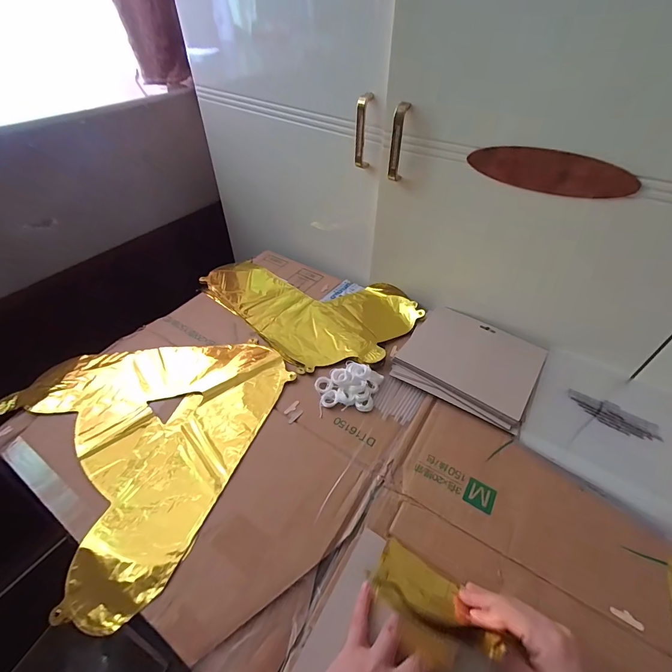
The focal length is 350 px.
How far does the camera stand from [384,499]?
0.424 metres

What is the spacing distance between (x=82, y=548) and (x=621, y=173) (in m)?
0.737

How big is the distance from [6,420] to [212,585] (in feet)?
1.305

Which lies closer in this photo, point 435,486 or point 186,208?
point 435,486

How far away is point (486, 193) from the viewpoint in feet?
2.134

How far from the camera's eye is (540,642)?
275mm

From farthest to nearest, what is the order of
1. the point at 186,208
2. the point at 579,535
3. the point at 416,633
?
the point at 186,208 > the point at 579,535 > the point at 416,633

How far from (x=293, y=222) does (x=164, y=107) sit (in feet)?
1.448

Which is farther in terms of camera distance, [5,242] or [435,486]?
[5,242]

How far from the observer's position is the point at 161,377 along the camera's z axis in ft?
1.828

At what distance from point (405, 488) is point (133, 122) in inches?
40.75

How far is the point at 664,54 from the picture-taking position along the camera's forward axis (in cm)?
52.0

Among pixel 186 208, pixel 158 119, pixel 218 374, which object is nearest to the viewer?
pixel 218 374

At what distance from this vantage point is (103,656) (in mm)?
740

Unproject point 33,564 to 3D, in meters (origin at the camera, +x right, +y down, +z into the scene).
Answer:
(-0.911, 0.688, 1.066)

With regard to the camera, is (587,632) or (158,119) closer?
(587,632)

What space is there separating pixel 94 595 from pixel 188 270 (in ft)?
2.873

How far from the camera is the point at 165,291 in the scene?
1016mm

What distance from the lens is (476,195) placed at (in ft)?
2.144

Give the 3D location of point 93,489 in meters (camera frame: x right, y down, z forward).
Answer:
(-0.289, 0.183, 0.421)

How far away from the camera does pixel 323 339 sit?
60.2 cm

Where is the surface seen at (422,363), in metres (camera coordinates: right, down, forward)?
(0.135, 0.043, 0.556)

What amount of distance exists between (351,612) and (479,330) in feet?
1.472
